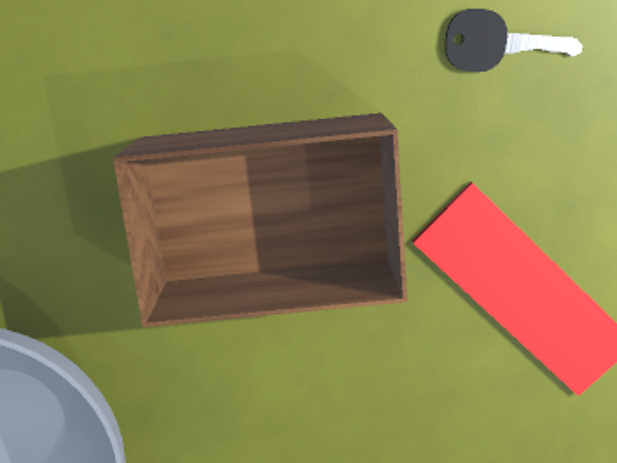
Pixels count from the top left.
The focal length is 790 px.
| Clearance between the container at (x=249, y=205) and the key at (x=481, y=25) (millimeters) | 32 mm |
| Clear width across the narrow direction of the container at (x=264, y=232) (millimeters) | 58 mm |
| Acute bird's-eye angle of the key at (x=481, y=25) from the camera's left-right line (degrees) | 5 deg |
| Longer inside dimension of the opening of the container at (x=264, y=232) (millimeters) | 92 mm |
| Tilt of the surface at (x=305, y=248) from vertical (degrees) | 90 deg |
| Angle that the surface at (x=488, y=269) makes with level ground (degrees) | 0 deg |
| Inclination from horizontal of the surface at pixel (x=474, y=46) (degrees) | 0 deg |
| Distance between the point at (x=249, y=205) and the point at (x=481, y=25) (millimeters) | 112 mm |
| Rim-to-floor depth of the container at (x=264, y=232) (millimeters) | 48 mm |
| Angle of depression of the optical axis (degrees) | 75 deg |
